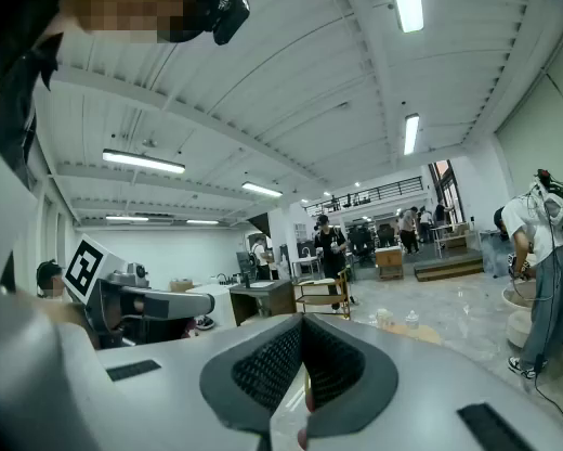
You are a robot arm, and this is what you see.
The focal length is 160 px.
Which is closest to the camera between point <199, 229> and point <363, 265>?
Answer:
point <363, 265>
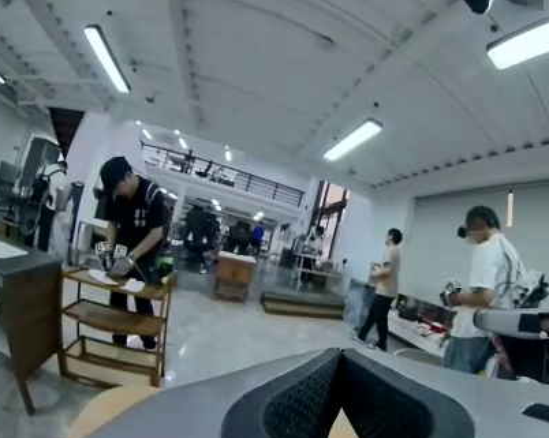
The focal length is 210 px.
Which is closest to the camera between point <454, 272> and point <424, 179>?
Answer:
point <454, 272>
